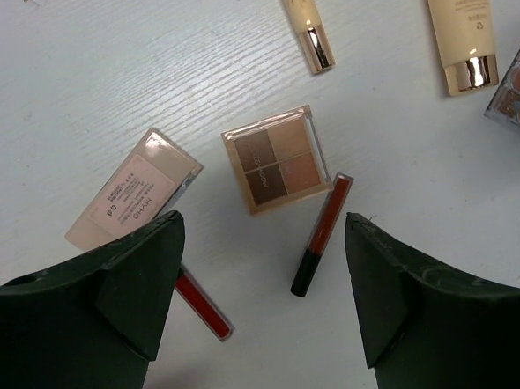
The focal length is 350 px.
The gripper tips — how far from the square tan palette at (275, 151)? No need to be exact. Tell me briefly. About 0.12 m straight-line.
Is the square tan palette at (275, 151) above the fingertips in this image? Yes.
